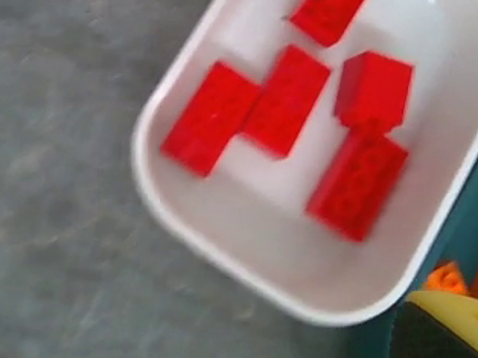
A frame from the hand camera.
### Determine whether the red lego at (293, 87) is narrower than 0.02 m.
no

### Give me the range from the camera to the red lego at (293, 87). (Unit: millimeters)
approx. 355 mm

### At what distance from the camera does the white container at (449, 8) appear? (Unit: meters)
approx. 0.384 m

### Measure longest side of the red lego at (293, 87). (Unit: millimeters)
approx. 63 mm

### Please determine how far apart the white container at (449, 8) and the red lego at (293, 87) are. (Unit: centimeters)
approx. 12.3 cm

